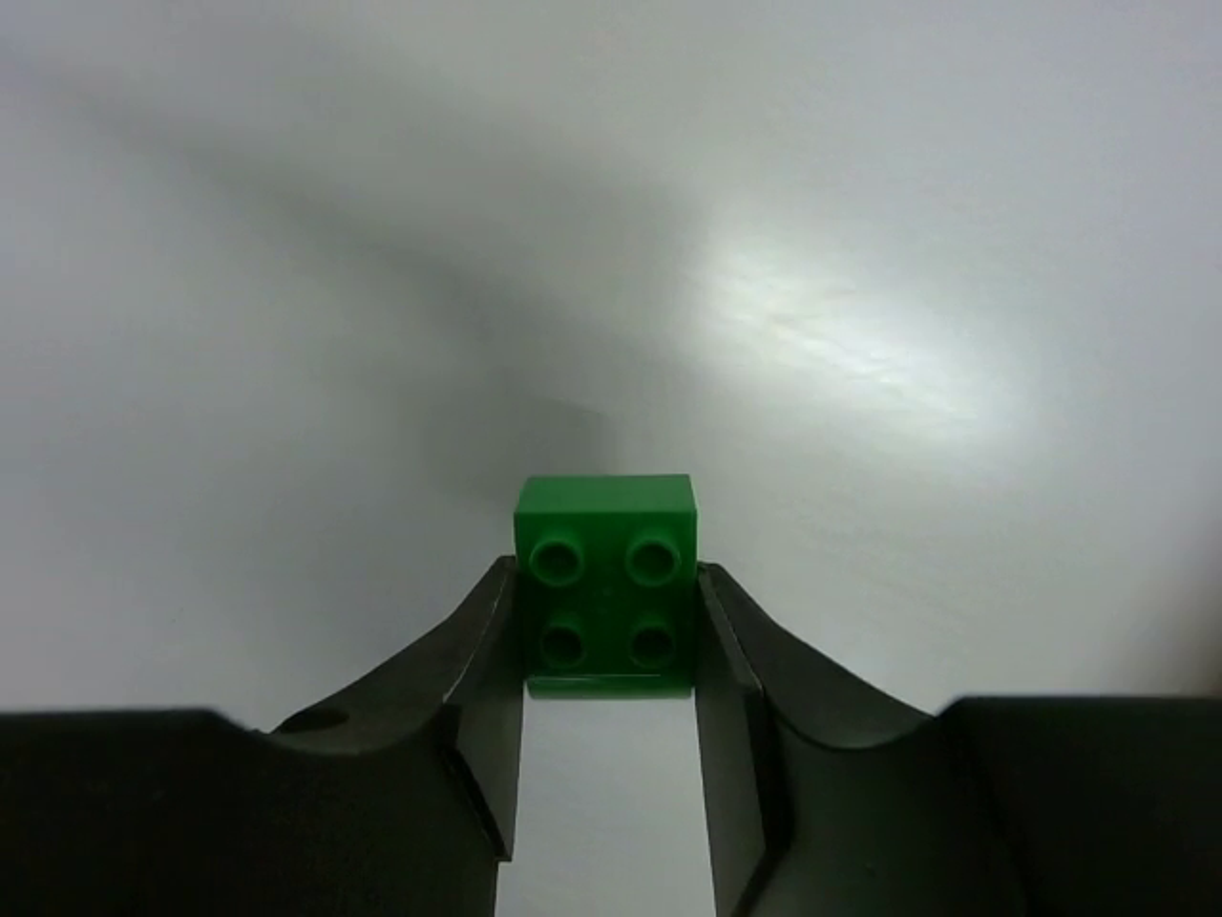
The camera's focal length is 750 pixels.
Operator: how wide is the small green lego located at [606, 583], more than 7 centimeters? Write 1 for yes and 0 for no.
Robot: 0
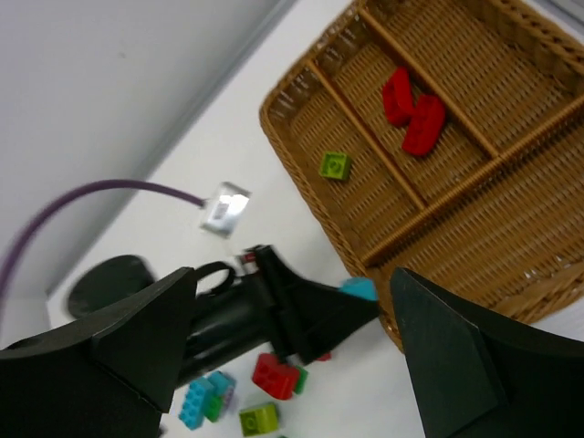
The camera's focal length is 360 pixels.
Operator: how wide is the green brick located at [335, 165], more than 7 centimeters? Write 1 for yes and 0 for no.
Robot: 0
